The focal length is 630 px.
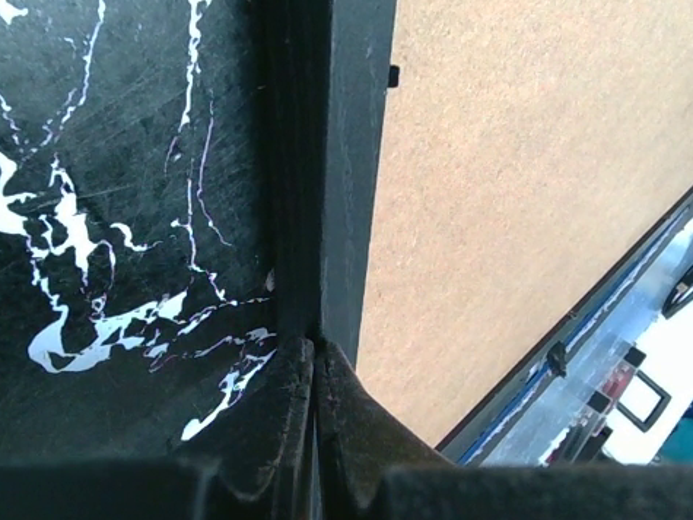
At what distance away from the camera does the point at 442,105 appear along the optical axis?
0.149 metres

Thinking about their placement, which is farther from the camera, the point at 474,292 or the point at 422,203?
the point at 474,292

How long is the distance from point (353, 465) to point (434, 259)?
0.404 ft

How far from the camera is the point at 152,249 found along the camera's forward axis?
0.361ft

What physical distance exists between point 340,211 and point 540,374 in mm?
389

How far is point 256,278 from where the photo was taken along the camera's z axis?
138 millimetres

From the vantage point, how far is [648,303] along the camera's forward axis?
809 millimetres

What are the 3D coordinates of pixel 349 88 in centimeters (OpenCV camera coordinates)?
(0.0, -3.0, 11.3)

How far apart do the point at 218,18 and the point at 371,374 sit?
0.136 metres

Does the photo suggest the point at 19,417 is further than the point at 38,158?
Yes

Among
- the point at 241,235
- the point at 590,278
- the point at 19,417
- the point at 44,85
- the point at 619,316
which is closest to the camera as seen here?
the point at 44,85

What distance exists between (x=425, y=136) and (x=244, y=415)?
0.084 m

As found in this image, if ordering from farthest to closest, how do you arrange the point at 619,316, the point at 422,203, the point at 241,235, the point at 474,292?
the point at 619,316 > the point at 474,292 > the point at 422,203 > the point at 241,235

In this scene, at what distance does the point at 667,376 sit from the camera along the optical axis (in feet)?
7.595

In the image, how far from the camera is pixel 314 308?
14.2cm

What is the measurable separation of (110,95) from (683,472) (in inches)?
3.25

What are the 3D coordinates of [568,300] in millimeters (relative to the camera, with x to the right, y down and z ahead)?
(130, 24, 375)

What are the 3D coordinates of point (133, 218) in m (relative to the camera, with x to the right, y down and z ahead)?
(-0.035, -0.007, 0.103)

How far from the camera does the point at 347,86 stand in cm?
11.3

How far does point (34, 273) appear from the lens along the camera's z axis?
0.094m

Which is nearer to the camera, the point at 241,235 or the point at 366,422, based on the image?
the point at 366,422

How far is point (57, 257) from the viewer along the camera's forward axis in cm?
9.6
